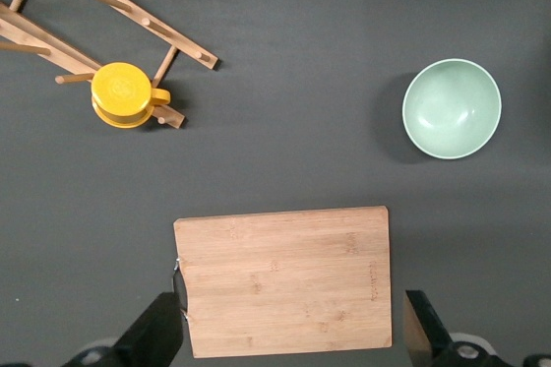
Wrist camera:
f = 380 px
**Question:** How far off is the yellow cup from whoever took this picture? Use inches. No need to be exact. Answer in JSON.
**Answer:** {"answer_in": 18}

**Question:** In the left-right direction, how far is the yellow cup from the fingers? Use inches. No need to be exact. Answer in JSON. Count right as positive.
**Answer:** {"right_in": -9}

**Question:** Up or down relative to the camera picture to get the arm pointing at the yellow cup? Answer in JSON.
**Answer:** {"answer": "up"}

